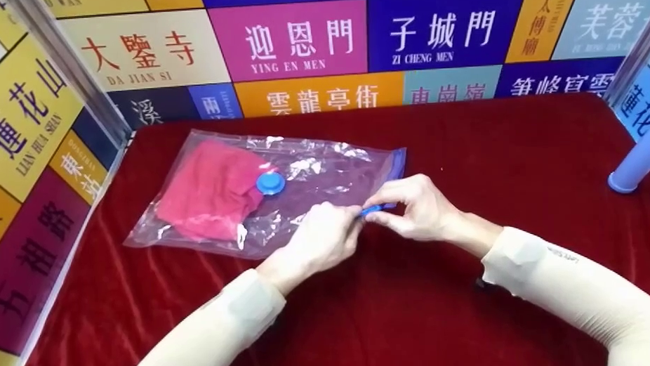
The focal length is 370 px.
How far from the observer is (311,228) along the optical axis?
0.534 m

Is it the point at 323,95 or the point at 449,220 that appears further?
the point at 323,95

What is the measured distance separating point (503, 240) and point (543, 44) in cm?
54.6

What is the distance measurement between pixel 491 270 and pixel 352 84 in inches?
21.25

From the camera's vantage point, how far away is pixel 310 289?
61.5 cm

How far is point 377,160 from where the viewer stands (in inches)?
30.24

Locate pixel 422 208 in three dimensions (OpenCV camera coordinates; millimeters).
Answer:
(135, 36, 500)

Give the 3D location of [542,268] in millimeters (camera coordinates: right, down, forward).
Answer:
(269, 106, 432)

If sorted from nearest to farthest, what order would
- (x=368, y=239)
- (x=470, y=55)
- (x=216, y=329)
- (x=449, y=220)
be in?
1. (x=216, y=329)
2. (x=449, y=220)
3. (x=368, y=239)
4. (x=470, y=55)

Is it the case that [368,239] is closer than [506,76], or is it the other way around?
[368,239]

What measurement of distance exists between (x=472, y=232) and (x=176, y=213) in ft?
1.740

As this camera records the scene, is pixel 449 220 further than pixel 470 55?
No

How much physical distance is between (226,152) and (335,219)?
0.371 metres

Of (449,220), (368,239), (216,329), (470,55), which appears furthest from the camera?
(470,55)

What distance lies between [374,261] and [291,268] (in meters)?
0.191

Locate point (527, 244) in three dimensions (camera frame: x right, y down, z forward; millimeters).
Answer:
(261, 79, 452)

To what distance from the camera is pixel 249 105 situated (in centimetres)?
90.8

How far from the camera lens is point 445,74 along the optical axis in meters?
0.839

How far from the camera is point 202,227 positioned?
2.264ft

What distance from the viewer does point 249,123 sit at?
2.953 feet

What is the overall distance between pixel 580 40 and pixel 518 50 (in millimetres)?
130

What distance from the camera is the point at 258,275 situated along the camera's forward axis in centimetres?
49.2

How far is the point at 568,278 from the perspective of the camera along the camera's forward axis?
0.414 metres
